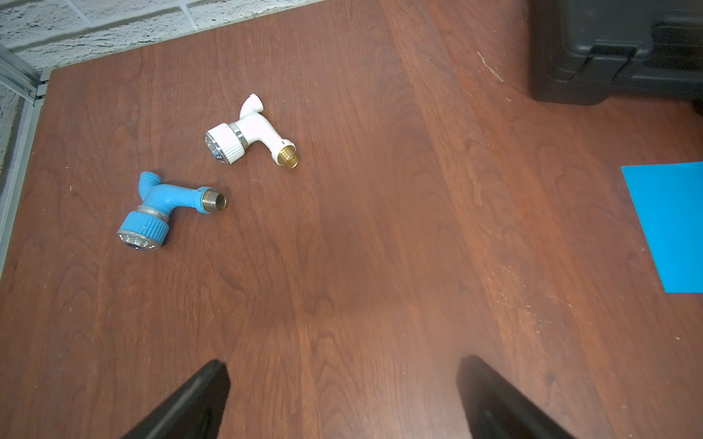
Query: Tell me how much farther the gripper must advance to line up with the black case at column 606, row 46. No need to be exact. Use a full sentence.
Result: The along-axis distance from the fingertips to the black case at column 606, row 46 works out to 8 inches.
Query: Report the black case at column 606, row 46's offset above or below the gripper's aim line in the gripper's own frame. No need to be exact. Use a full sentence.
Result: The gripper's vertical error to the black case at column 606, row 46, expressed in its own frame, is 5 inches up.
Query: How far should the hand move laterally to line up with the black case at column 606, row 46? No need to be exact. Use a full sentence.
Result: The arm's lateral step to align the jaws with the black case at column 606, row 46 is 10 inches to the right.
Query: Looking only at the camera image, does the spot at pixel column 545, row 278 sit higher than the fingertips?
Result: Yes.
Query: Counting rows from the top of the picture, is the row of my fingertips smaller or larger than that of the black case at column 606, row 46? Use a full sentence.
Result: The row number is larger for the fingertips.
